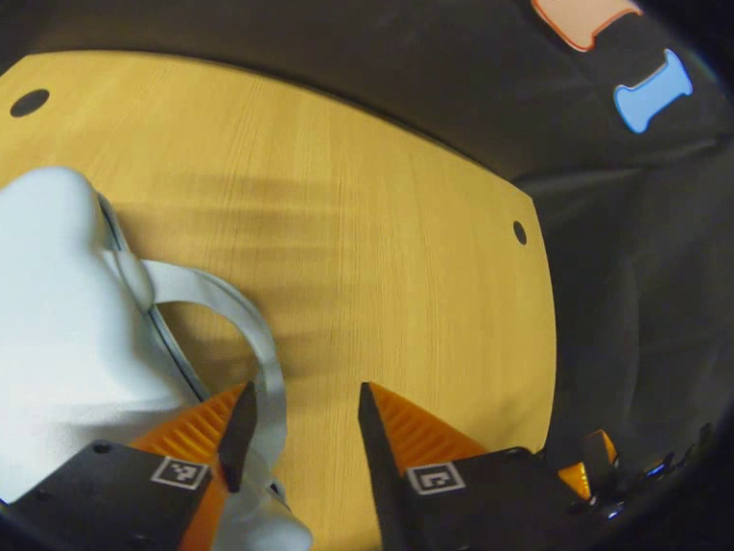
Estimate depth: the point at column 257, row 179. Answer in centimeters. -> Seen from the camera, the point at column 257, row 179 lies at a depth of 28.2 cm.
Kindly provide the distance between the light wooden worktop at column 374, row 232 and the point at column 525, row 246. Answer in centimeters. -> The light wooden worktop at column 374, row 232 and the point at column 525, row 246 are 40.8 cm apart.
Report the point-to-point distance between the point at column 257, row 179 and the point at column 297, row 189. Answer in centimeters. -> The distance from the point at column 257, row 179 to the point at column 297, row 189 is 4.5 cm.
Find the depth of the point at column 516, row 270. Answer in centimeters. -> The point at column 516, row 270 is at a depth of 54.2 cm.
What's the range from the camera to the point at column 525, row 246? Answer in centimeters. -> The camera sees the point at column 525, row 246 at a depth of 59.2 cm.
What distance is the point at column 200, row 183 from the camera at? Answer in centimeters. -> From the viewpoint of this photo, the point at column 200, row 183 is 24.6 cm away.
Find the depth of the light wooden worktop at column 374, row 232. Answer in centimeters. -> The light wooden worktop at column 374, row 232 sits 35.4 cm from the camera.
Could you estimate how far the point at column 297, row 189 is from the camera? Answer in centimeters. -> The camera's distance to the point at column 297, row 189 comes out to 30.6 cm.
